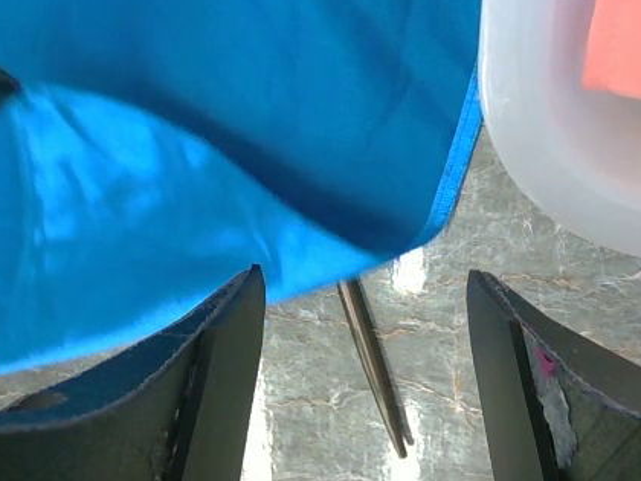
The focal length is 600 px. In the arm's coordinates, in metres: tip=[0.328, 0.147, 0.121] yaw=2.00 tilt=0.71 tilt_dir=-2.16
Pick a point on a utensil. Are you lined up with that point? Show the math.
Utensil: at (376, 361)
Going straight down, the gripper lands at: (477, 185)
Offset right in the image ≈ -0.045 m
Offset up in the image ≈ -0.091 m
Image right, in the arm's axes = (cos(yaw), sin(yaw)) = (cos(2.00), sin(2.00)) = (-0.416, 0.909)
Image up, in the arm's axes = (-sin(yaw), cos(yaw)) = (-0.909, -0.416)
Move = offset right × image right + offset up × image up = -0.045 × (-0.416, 0.909) + (-0.091) × (-0.909, -0.416) = (0.101, -0.003) m
Target = tip + move = (0.328, 0.147) + (0.101, -0.003) = (0.429, 0.144) m
Length of the move = √(0.101² + (-0.003)²) = 0.101 m
Lined up (within 0.02 m)? 0.101 ≥ 0.02, so no
